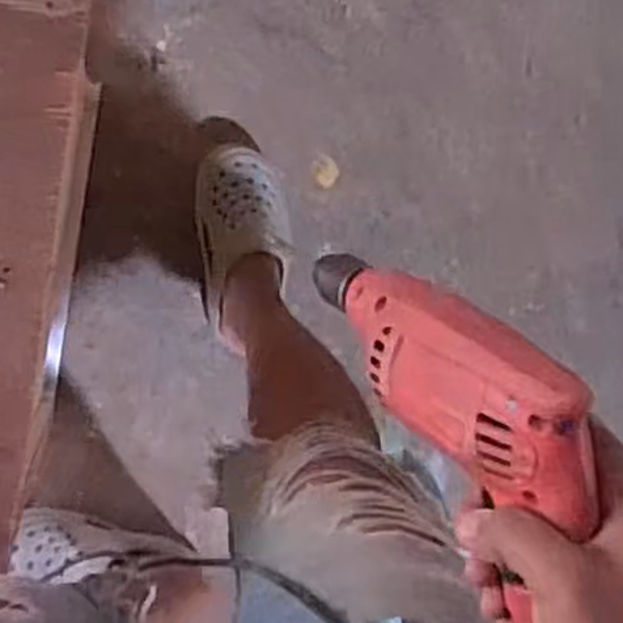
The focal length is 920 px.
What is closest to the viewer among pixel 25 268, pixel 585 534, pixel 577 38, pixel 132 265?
pixel 585 534

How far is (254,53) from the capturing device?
1.312 metres

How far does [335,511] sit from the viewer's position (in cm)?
69.3

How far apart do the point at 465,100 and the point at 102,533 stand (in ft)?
2.710

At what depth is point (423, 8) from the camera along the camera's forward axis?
1377mm

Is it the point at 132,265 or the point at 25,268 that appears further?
the point at 132,265

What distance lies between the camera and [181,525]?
1295mm

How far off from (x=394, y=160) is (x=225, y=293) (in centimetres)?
33.8

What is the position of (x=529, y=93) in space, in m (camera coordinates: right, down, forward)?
(0.335, -0.338, 1.427)

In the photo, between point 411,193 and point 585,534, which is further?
point 411,193

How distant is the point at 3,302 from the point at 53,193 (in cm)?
9.0

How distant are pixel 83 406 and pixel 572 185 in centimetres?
80.5

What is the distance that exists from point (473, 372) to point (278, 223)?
0.849m

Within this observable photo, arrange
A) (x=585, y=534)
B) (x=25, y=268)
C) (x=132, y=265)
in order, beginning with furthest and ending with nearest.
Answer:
(x=132, y=265), (x=25, y=268), (x=585, y=534)

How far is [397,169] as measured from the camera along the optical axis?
1383mm

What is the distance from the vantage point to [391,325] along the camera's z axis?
1.598 ft

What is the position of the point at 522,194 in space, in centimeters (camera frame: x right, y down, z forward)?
(32.2, -18.3, 143.6)

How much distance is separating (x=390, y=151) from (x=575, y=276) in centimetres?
34.5

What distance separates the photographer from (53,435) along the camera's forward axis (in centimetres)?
124.9

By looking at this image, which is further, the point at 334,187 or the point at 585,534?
the point at 334,187

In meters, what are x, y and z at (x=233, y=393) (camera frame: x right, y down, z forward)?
(-0.110, 0.111, 1.284)

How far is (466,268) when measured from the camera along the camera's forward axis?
4.469 feet

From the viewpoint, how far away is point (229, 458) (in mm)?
854
